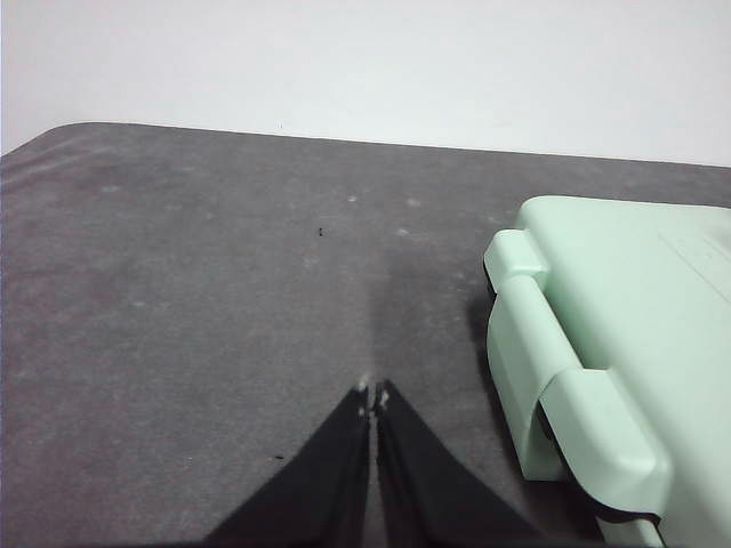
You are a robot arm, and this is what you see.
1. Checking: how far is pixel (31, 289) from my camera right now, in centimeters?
I'd say 35.6cm.
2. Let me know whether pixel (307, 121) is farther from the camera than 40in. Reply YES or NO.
NO.
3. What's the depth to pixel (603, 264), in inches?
The camera is 10.5in from pixel (603, 264).
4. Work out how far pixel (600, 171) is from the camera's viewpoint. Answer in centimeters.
I'd say 66.8cm.
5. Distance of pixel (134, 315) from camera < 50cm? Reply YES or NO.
YES.
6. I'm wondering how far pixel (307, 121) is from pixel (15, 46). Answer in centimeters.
Best guess: 35.4cm.
